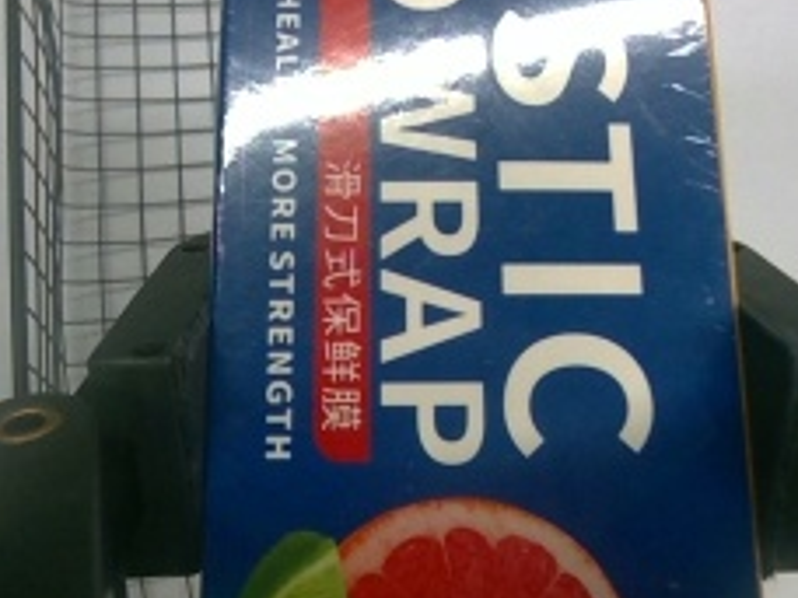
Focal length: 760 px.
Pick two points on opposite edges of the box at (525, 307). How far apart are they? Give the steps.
Physical span ~ 4.5 cm
Endpoints: (215, 307), (733, 307)
Apparent span = 733 - 215 = 518 px
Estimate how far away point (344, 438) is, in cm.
6.2
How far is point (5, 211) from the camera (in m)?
0.244
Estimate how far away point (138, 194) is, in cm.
25.1
